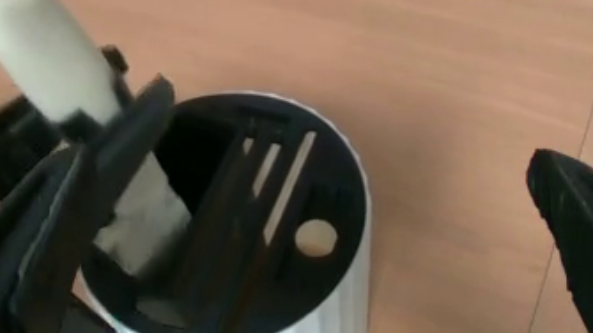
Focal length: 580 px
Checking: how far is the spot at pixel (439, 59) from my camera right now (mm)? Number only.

598

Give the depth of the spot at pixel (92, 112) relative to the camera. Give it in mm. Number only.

211

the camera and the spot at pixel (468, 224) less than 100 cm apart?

yes

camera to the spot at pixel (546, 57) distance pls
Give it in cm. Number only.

58.6

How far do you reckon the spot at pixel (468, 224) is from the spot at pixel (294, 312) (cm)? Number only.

27.5

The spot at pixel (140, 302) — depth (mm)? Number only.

252

